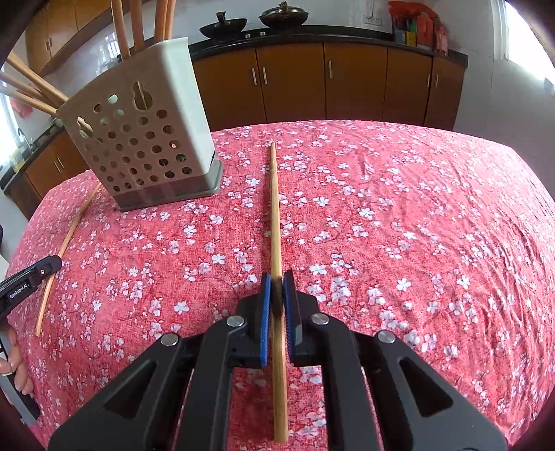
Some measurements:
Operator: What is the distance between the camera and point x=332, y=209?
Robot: 6.6in
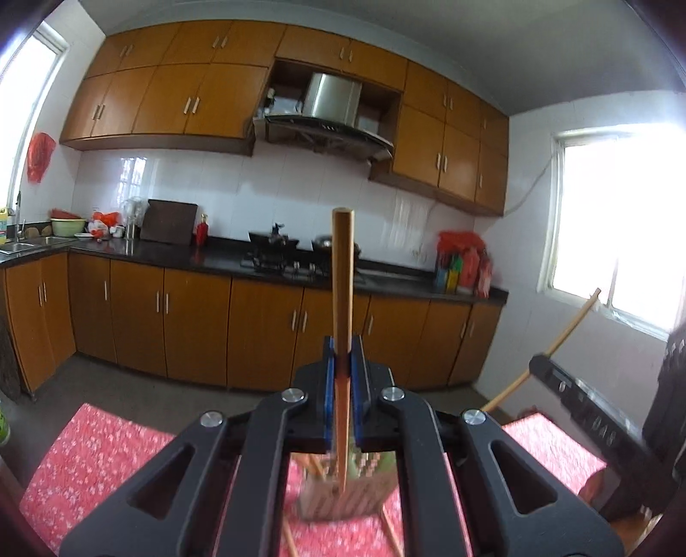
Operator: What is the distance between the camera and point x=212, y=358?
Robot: 51.0in
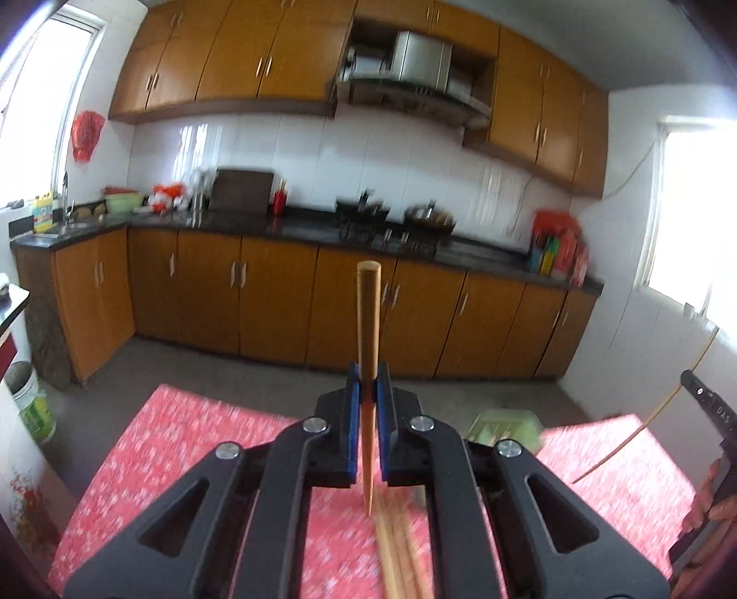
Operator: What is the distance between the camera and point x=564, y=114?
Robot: 49.3in
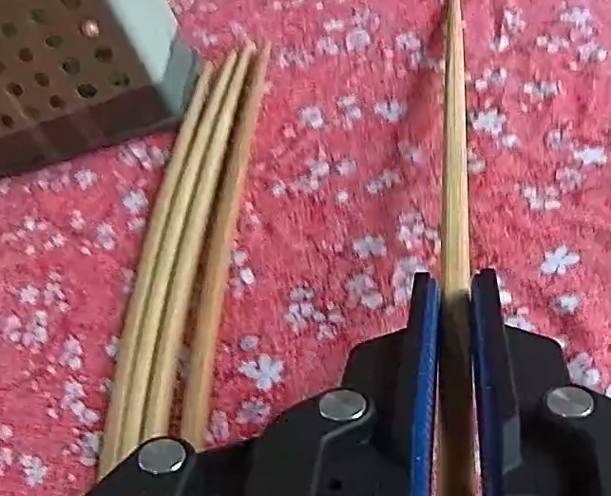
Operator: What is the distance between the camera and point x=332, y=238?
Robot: 7.6in
